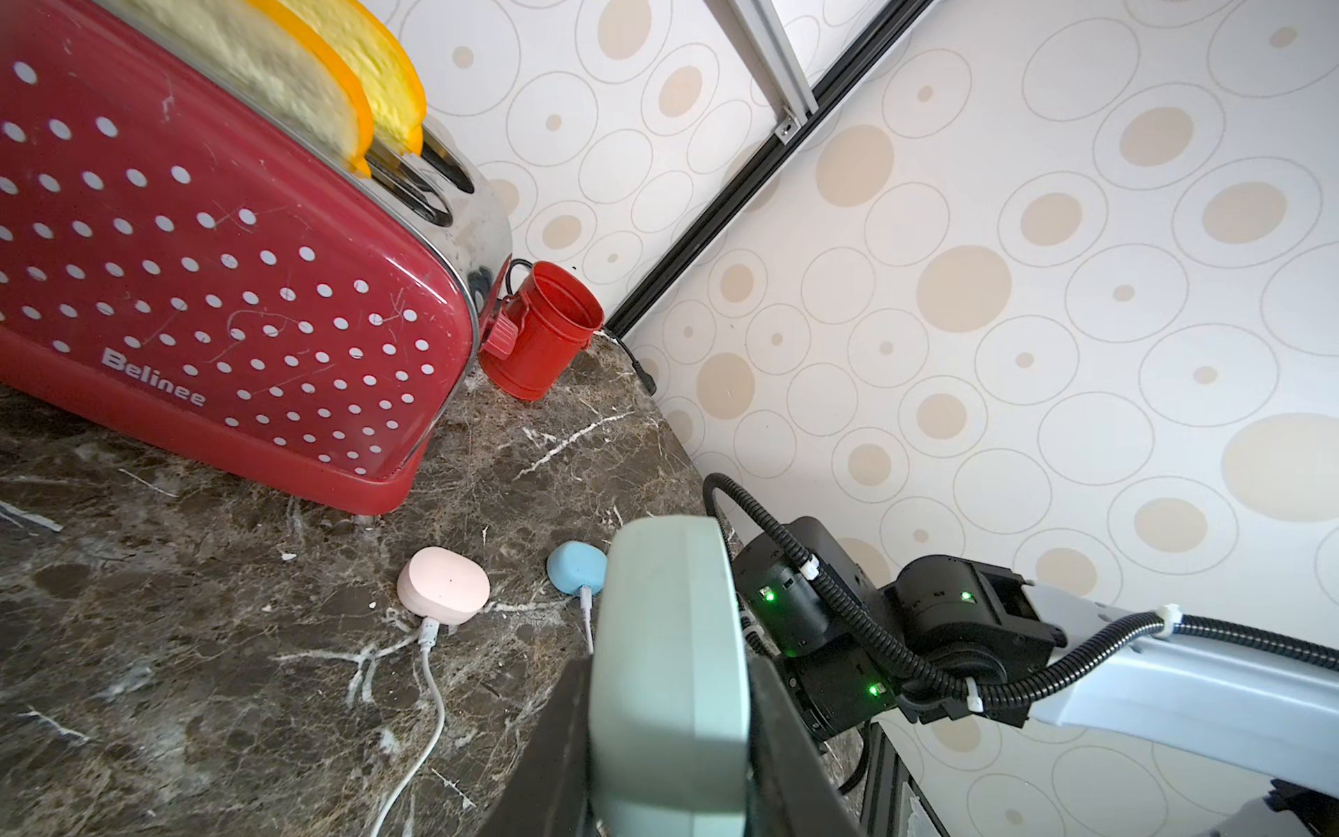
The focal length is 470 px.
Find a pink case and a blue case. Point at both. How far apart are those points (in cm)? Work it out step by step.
Pink case: at (443, 586), depth ≈ 32.0 cm
Blue case: at (577, 567), depth ≈ 41.6 cm
Gap across the image ≈ 7.6 cm
Depth gap = 41.6 − 32.0 = 9.6 cm
Distance = √(gap across the image² + depth gap²) = √(7.6² + 9.6²) = 12.2 cm
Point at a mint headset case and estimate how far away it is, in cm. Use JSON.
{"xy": [667, 653], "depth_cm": 7.8}
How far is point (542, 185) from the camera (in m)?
0.575
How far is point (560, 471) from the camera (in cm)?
51.3
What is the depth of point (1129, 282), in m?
0.530
